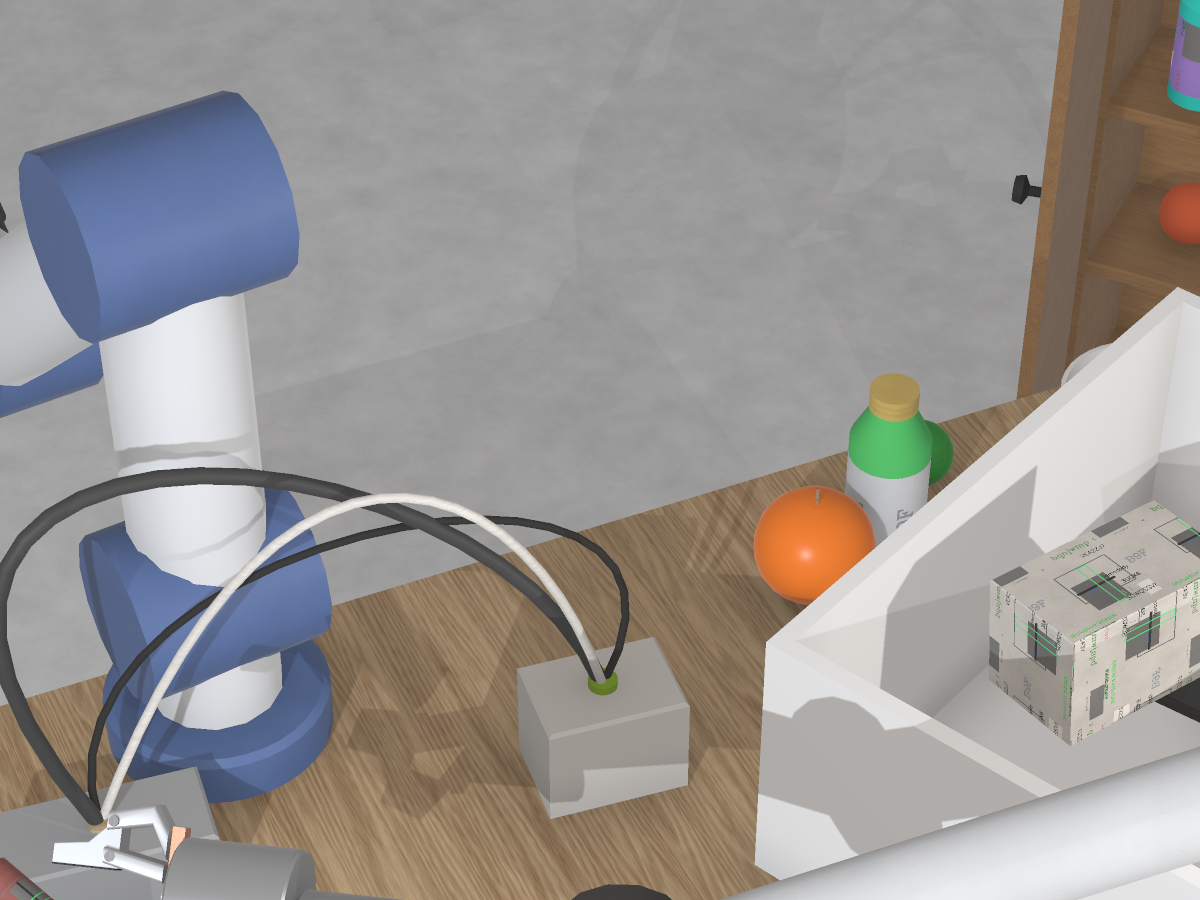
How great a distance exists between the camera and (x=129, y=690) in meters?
1.656

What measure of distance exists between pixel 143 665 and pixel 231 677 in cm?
5.9

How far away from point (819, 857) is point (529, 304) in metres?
1.888

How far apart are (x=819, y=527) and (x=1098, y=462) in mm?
170

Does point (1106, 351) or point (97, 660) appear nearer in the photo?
point (1106, 351)

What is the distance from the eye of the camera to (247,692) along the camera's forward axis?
5.326ft

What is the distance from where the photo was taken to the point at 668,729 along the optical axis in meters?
1.610

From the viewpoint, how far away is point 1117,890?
1405 millimetres

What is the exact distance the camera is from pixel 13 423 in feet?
10.580

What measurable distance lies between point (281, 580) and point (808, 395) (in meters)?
1.737

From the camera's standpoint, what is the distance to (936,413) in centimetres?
323.9

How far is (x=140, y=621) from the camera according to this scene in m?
1.548

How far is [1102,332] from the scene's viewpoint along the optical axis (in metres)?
3.280

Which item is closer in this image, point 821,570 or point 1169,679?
point 1169,679

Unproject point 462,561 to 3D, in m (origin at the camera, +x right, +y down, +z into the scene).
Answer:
(-0.145, 0.117, 3.050)

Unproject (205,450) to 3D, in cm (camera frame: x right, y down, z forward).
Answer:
(-20.5, 0.0, 150.6)

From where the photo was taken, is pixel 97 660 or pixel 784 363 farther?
pixel 784 363
